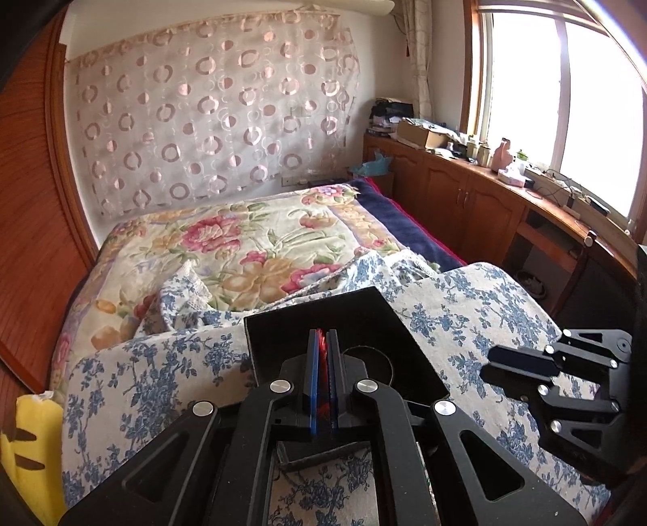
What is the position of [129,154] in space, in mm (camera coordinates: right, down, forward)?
(-1449, -904, 1267)

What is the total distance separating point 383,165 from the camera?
67.73 inches

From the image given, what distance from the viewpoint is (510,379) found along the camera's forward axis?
0.115m

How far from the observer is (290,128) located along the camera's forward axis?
1.699 meters

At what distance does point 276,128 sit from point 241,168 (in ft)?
1.389

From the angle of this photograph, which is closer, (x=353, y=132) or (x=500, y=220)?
(x=500, y=220)

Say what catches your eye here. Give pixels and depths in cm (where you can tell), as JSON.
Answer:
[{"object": "dark bangle", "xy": [374, 358]}, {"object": "black open box", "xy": [279, 328], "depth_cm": 21.8}, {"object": "red cord bracelet", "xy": [322, 344]}, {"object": "yellow cushion", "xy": [24, 437]}]

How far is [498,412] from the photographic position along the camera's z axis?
178 mm

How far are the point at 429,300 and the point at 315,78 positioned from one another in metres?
1.959

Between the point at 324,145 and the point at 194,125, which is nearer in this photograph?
the point at 194,125

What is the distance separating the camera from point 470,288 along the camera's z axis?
32.0cm

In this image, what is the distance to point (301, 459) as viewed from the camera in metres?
0.118

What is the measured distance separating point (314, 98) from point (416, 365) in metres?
2.025

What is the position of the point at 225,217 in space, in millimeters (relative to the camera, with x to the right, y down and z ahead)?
(-463, -276, 1090)

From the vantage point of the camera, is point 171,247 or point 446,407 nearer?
point 446,407

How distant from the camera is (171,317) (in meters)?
0.544

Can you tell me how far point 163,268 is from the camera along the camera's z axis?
792 millimetres

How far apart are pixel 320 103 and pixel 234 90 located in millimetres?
685
